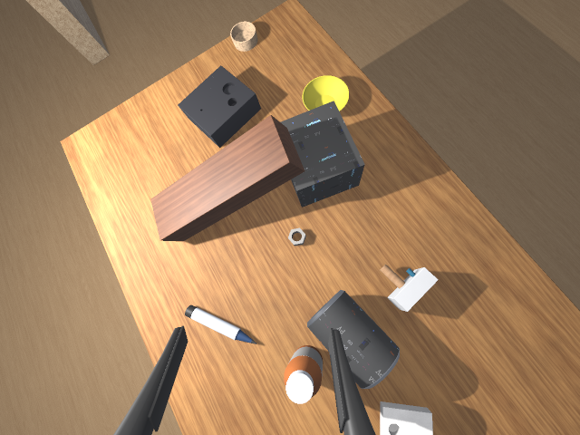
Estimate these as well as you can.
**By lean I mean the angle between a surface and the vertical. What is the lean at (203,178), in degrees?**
69 degrees

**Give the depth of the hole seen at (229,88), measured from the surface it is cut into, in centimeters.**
0.7 centimeters

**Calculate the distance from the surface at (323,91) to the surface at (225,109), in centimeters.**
18.5 centimeters

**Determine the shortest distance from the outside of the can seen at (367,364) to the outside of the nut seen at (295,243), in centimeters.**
9.4 centimeters

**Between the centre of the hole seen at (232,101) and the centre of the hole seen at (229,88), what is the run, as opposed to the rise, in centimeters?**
3.0 centimeters

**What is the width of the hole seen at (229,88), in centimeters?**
2.5 centimeters

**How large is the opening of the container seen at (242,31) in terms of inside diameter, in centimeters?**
4.8 centimeters

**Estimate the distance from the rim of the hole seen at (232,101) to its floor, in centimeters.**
1.5 centimeters

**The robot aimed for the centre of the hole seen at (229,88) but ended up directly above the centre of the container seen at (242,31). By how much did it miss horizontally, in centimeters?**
15.1 centimeters

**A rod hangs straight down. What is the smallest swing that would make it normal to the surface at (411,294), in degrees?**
0 degrees

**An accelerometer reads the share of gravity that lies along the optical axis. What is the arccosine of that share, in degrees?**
16 degrees

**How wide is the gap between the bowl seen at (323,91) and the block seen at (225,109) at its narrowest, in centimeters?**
8.2 centimeters

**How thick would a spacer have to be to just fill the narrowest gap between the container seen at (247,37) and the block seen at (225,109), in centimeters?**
7.6 centimeters

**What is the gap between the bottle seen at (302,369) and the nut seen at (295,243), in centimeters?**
15.4 centimeters

